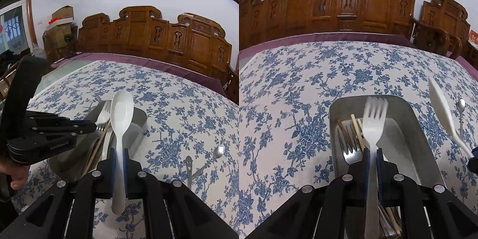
From where the picture was taken, the metal tray seen at (424, 145) is about 15.9 centimetres away.
Along the camera's viewing axis, the metal fork seen at (350, 147) is 19.6 centimetres out.
Straight-line distance, the white plastic fork seen at (374, 117) to the metal fork seen at (350, 147): 7.5 centimetres.
The distance between the lens and the white plastic fork seen at (374, 117) is 14.4 centimetres.
The camera sees the surface at (288, 22) at a depth of 79.6 centimetres.
